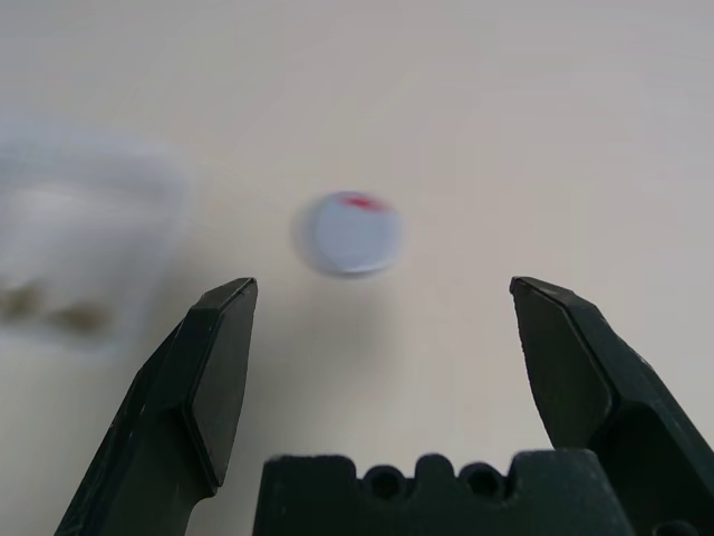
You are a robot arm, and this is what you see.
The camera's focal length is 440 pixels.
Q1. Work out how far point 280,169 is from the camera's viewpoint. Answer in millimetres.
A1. 254 millimetres.

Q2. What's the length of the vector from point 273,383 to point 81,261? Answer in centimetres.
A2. 11.9 centimetres.

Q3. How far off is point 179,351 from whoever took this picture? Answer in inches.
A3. 3.6 inches.

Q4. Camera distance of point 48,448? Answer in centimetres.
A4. 18.7 centimetres.

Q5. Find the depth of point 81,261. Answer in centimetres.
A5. 22.4 centimetres.

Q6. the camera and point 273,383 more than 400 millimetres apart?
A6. No.

